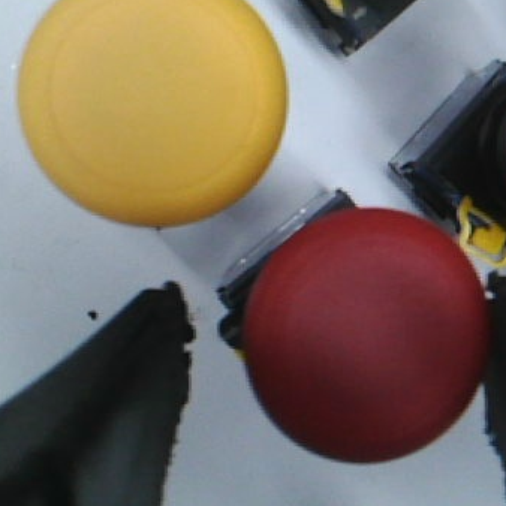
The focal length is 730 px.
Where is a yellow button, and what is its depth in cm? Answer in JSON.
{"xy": [153, 92], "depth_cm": 10.5}
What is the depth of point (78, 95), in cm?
10.3
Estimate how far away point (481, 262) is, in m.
0.19
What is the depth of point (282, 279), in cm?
11.2
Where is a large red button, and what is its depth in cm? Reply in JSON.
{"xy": [369, 328], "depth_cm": 11.1}
